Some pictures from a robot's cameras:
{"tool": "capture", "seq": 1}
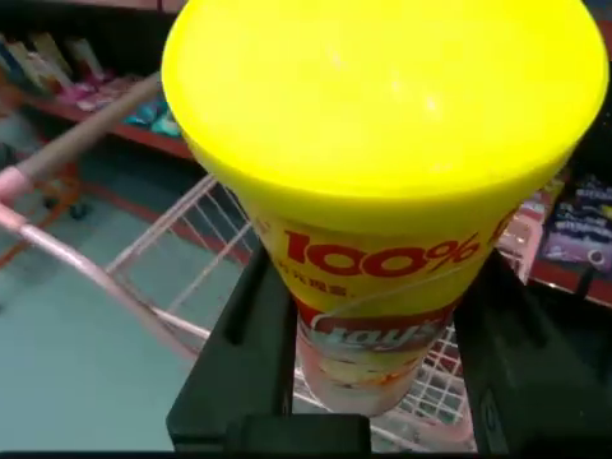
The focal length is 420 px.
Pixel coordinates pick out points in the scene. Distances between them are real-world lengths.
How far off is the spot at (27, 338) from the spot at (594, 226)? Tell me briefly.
Best guess: 1.79 meters.

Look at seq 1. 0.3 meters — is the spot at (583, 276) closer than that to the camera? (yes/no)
no

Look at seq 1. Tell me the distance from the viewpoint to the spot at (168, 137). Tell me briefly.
1.21 meters.

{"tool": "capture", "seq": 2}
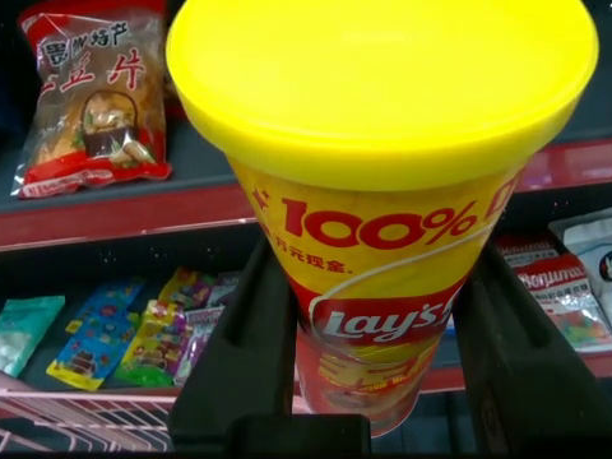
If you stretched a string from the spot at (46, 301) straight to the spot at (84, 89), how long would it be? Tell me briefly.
Looks like 0.66 meters.

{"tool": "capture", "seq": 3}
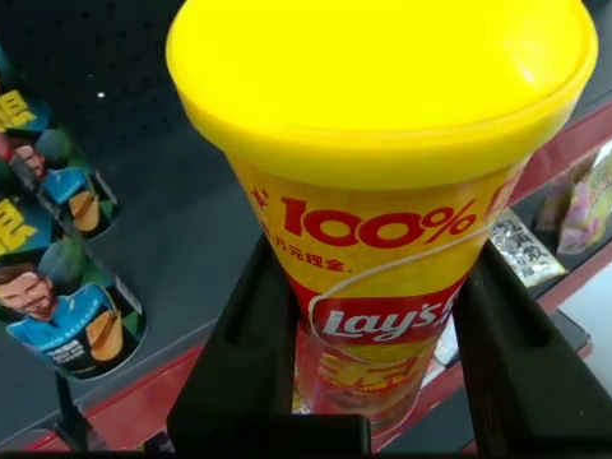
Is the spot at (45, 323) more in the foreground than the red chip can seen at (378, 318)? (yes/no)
no

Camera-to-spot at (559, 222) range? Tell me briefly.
Close to 0.75 meters.

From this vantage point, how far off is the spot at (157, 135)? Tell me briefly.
Maybe 0.51 meters.

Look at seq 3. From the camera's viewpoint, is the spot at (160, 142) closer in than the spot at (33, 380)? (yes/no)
no

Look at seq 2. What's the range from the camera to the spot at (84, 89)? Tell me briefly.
About 0.47 meters.

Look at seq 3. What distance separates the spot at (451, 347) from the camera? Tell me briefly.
0.67 meters from the camera.

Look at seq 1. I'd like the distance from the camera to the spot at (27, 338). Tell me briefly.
Roughly 1.56 meters from the viewpoint.

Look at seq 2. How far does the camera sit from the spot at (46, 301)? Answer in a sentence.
It's 0.96 meters away.

